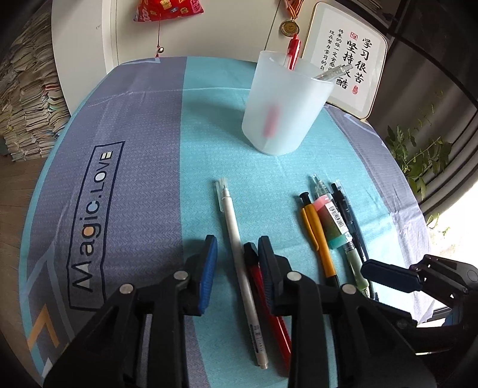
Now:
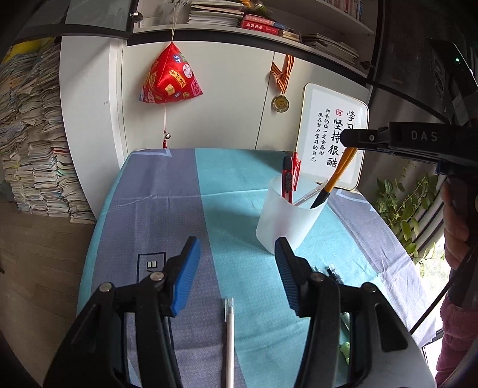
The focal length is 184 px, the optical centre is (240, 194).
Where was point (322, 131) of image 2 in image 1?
[332, 48]
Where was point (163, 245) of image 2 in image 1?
[125, 135]
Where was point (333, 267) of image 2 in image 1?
[339, 184]
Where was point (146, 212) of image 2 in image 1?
[117, 106]
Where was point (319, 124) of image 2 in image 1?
[329, 41]
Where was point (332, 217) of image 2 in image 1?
[338, 134]
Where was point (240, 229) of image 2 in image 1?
[222, 121]
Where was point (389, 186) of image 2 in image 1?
[401, 135]
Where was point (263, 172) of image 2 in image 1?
hidden
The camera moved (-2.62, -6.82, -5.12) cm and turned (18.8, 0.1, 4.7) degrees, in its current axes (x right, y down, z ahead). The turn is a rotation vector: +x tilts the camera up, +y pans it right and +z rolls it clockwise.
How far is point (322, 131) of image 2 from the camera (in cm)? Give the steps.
Match in image 1: (332, 48)
Lens distortion: too large to triangulate
Depth by eye ≈ 38.4 cm
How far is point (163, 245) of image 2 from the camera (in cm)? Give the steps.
Match in image 1: (125, 135)
Lens distortion: too large to triangulate
Depth by eye ≈ 23.0 cm
